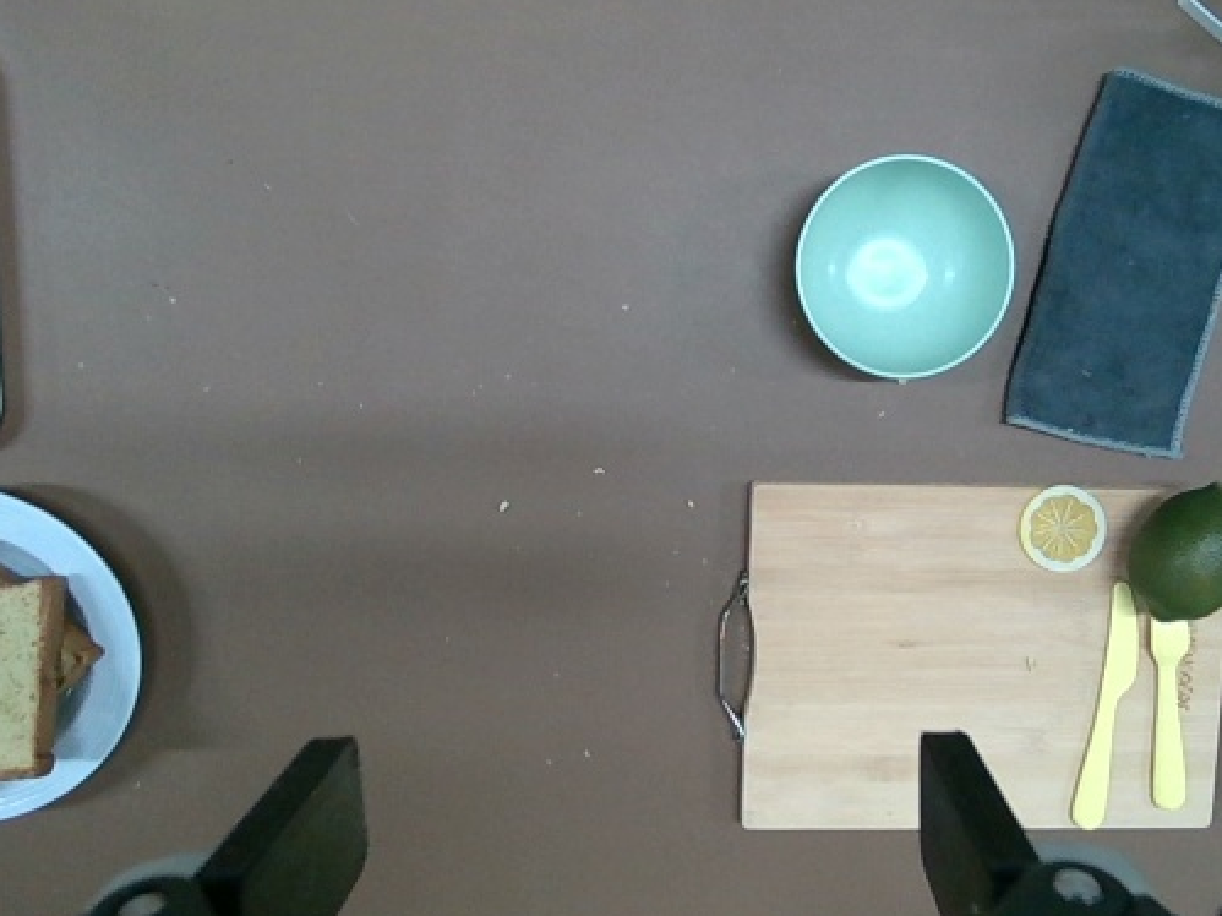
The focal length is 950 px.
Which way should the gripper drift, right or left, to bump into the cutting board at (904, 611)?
Right.
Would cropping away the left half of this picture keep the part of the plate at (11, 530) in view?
No.
